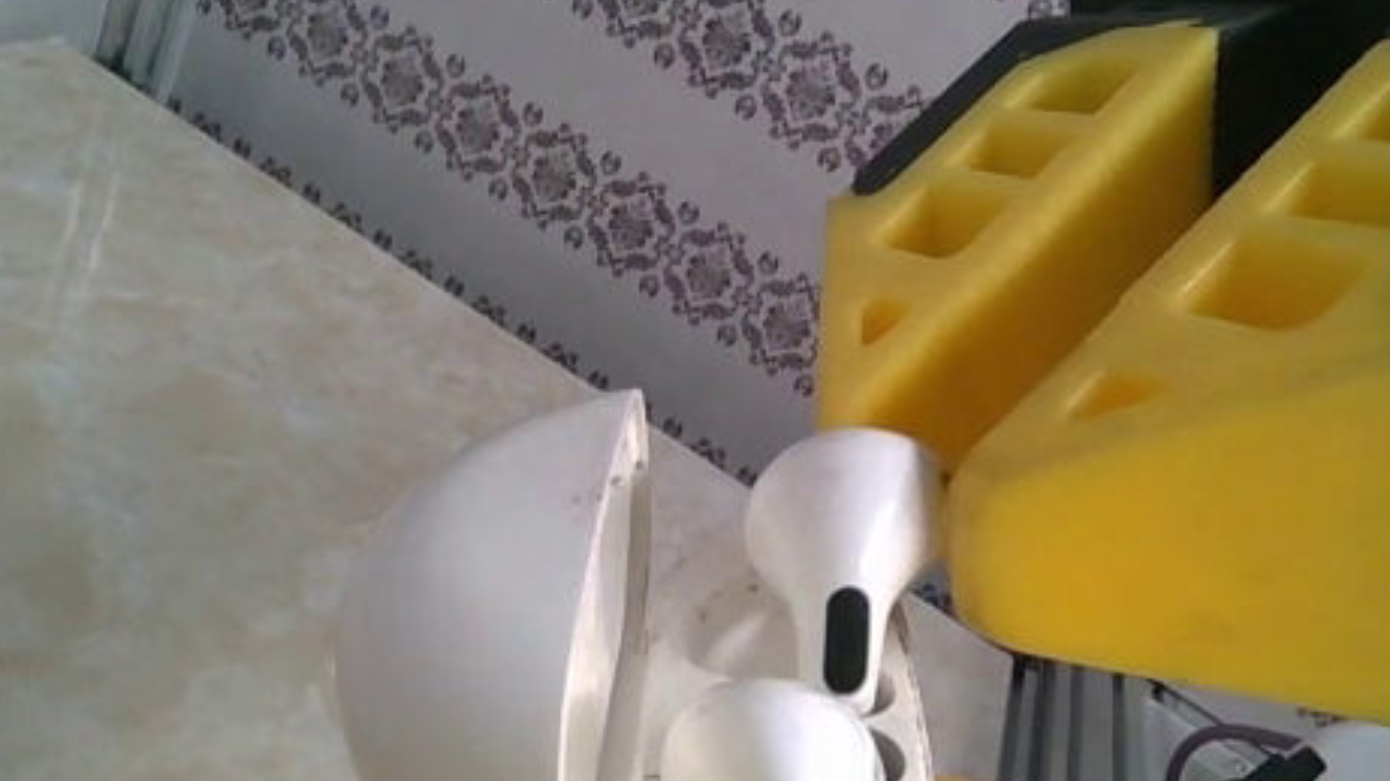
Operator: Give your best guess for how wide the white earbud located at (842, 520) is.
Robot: 1.2 cm
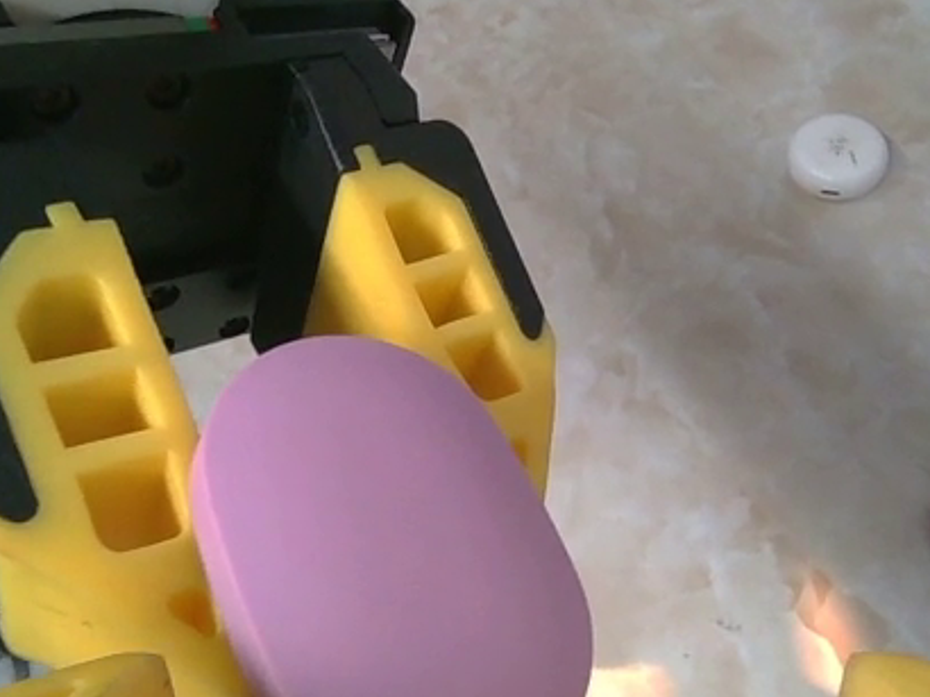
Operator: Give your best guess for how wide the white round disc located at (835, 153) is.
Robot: 4.8 cm
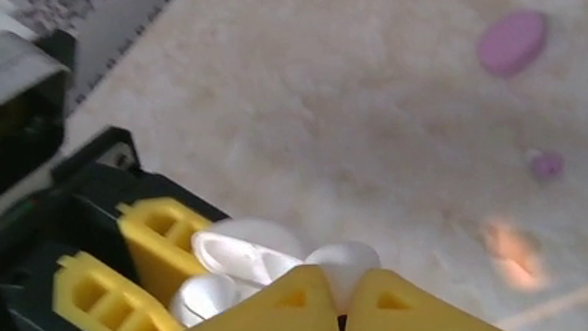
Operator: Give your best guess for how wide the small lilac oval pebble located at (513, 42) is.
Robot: 4.3 cm
